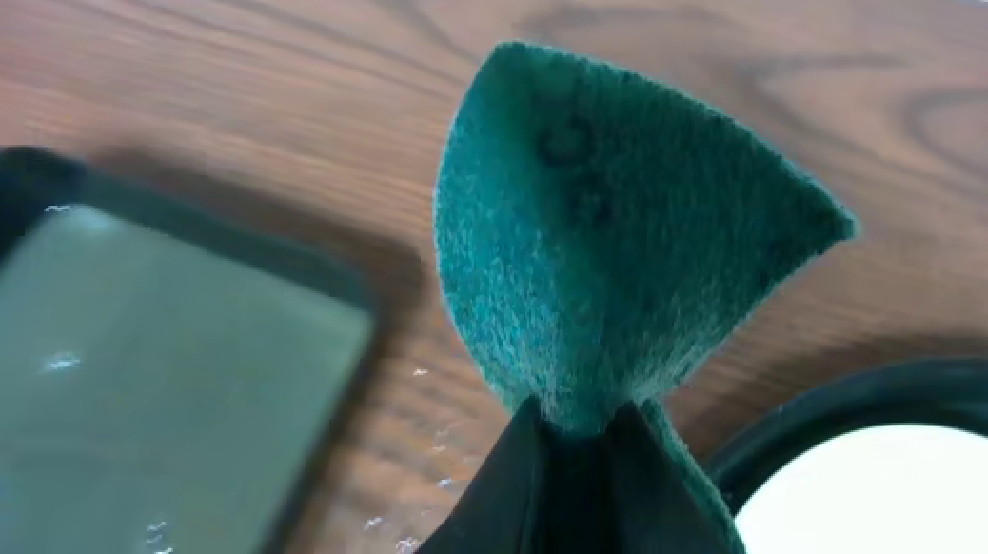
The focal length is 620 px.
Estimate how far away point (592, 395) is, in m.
0.083
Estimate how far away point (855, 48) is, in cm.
34.4
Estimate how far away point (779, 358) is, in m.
0.267
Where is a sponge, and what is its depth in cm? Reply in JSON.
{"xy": [625, 216], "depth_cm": 8.6}
